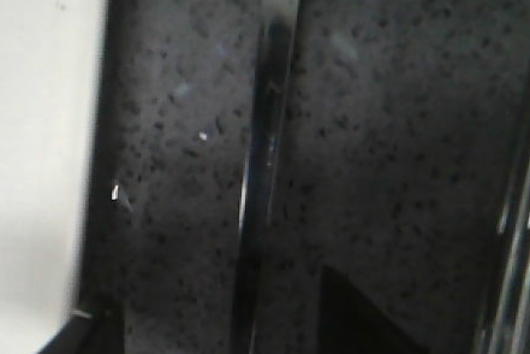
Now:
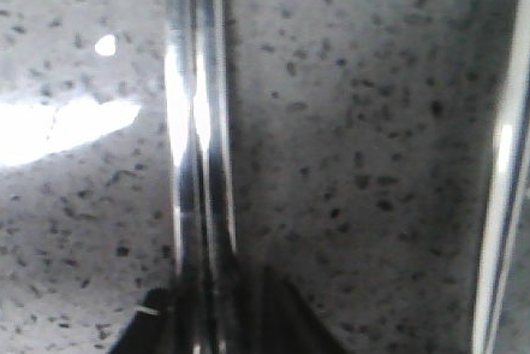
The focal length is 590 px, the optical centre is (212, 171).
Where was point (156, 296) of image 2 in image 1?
on the gripper
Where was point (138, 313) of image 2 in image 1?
on the gripper
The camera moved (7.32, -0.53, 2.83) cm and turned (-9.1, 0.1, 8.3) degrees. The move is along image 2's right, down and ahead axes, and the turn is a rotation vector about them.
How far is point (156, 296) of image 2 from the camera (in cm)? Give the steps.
Match in image 1: it moves with the camera, so can't triangulate
Estimated depth ≈ 11.4 cm
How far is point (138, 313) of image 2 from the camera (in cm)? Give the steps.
Match in image 1: it moves with the camera, so can't triangulate
Estimated depth ≈ 10.1 cm
